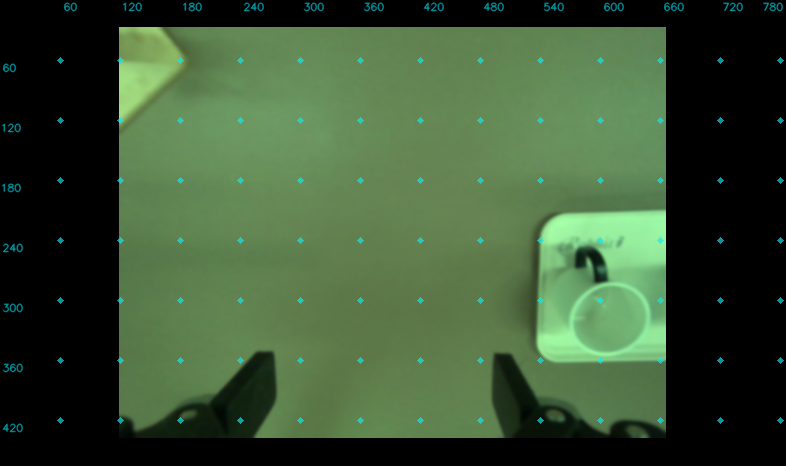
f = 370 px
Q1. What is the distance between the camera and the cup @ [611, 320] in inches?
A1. 19.4

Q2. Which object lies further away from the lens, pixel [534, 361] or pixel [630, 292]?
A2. pixel [534, 361]

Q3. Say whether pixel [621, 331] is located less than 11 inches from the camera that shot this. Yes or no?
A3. no

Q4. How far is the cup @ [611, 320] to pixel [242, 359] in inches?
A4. 21.5

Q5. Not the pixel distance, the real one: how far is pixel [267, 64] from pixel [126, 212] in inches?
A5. 11.7

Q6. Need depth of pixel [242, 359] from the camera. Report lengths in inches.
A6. 22.8

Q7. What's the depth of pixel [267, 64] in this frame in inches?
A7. 19.0

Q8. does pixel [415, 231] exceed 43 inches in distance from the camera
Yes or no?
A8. no

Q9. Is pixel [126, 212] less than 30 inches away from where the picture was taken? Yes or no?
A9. yes

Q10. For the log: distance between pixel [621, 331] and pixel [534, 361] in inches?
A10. 5.3

